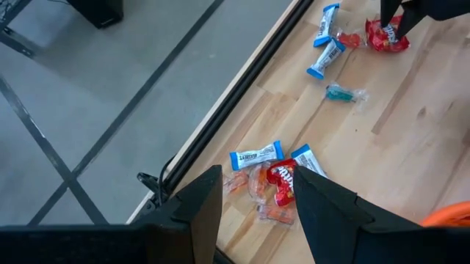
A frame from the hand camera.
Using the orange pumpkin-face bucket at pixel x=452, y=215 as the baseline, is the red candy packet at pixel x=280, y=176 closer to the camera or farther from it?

farther

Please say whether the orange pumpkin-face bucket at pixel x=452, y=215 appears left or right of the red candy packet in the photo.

right

